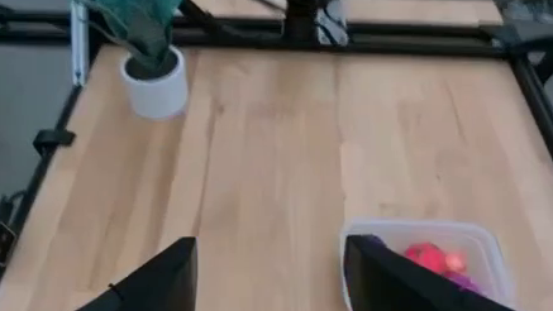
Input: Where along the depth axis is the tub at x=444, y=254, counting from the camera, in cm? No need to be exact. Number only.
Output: 48
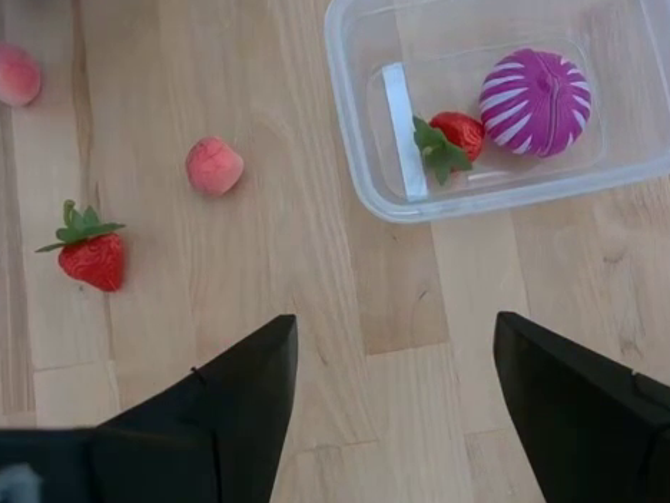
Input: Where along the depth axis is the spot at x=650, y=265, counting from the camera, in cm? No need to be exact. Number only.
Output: 26
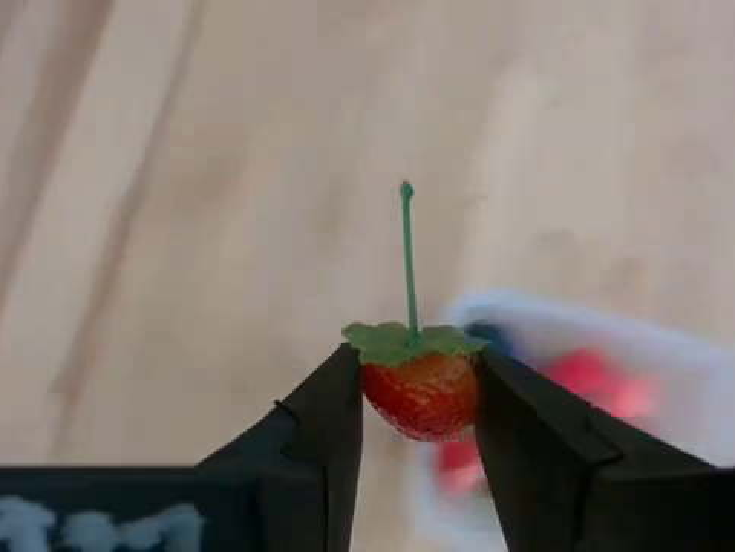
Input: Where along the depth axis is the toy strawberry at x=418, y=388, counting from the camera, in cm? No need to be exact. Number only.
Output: 9
